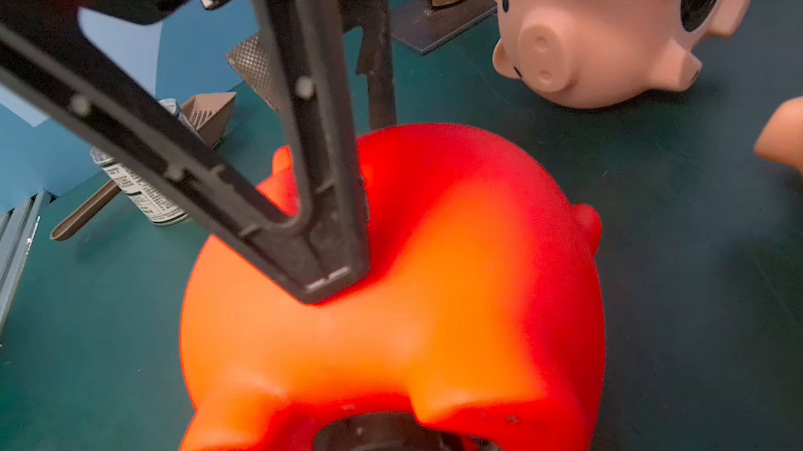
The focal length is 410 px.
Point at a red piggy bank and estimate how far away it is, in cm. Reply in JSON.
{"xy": [466, 339], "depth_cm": 7.7}
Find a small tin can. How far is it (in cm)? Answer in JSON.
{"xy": [165, 218], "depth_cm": 33.6}
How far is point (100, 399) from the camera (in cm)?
23.0
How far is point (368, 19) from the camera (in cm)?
15.4
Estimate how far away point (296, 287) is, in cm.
8.3
